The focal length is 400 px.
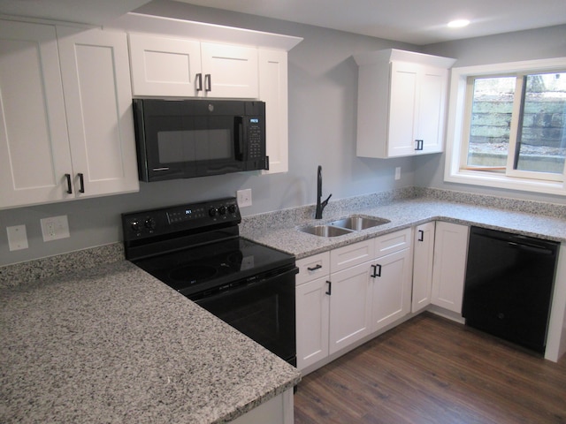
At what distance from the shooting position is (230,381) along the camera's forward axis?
1.13 metres

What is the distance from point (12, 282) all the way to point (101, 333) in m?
0.79

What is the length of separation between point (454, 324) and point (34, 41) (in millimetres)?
3311

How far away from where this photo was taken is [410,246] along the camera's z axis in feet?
10.1

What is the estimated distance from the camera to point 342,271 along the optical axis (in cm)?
260

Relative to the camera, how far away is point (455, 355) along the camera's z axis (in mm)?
2838

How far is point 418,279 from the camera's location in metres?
3.24

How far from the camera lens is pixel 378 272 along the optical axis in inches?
111

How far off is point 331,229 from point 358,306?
598mm

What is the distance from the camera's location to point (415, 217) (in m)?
3.13

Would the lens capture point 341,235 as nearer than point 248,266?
No

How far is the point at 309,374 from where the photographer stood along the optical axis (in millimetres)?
2639

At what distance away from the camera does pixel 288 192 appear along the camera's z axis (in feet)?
9.73

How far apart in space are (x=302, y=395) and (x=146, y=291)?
1.24 m

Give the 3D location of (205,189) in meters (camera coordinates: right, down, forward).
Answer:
(-0.48, -0.14, 2.51)

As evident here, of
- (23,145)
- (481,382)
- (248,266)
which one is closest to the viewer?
(23,145)

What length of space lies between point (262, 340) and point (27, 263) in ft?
3.96

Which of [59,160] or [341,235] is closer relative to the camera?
[59,160]

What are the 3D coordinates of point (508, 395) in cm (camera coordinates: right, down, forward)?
(135, 110, 242)

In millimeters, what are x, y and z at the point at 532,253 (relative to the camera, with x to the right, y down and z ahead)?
(1672, 275, 2709)

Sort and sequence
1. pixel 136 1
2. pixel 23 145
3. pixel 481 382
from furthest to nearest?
pixel 481 382 → pixel 23 145 → pixel 136 1

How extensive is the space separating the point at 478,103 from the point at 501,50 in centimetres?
49

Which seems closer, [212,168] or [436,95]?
[212,168]
